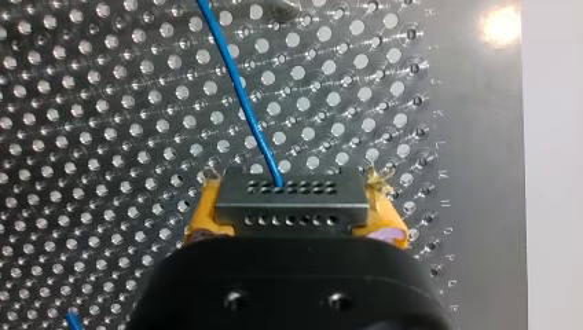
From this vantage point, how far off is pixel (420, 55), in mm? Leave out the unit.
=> 280
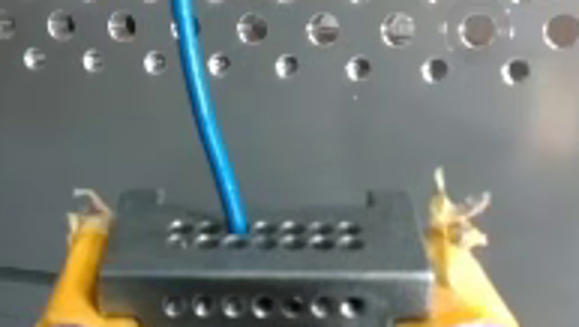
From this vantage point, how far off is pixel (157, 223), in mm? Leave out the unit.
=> 126
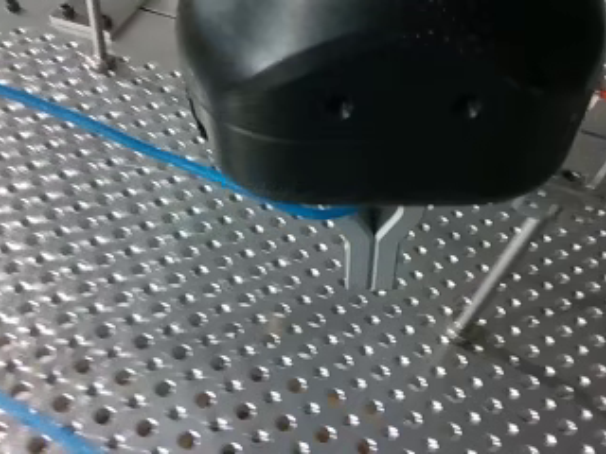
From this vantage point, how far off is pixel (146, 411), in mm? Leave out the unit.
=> 266
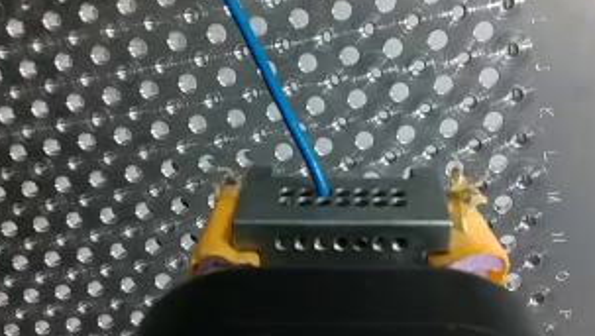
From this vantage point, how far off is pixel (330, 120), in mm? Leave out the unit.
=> 312
